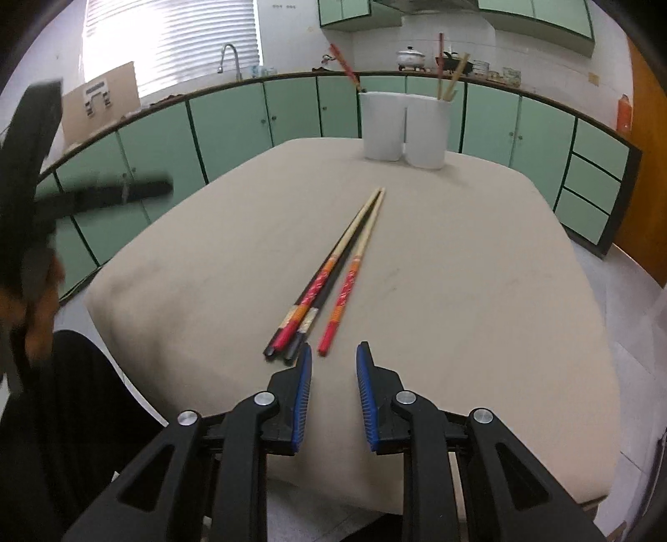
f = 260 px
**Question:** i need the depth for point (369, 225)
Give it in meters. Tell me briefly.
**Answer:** The distance from the camera to point (369, 225) is 0.24 m.

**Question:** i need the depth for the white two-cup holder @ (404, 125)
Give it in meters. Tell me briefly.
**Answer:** The distance from the camera to the white two-cup holder @ (404, 125) is 0.35 m.

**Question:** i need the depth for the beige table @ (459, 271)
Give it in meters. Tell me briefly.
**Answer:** The distance from the camera to the beige table @ (459, 271) is 0.19 m.

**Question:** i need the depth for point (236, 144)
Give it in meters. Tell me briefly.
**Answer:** The distance from the camera to point (236, 144) is 1.36 m.

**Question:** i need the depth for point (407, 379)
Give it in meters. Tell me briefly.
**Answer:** The distance from the camera to point (407, 379) is 0.13 m.

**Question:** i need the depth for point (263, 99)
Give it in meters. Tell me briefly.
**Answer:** The distance from the camera to point (263, 99) is 1.27 m.

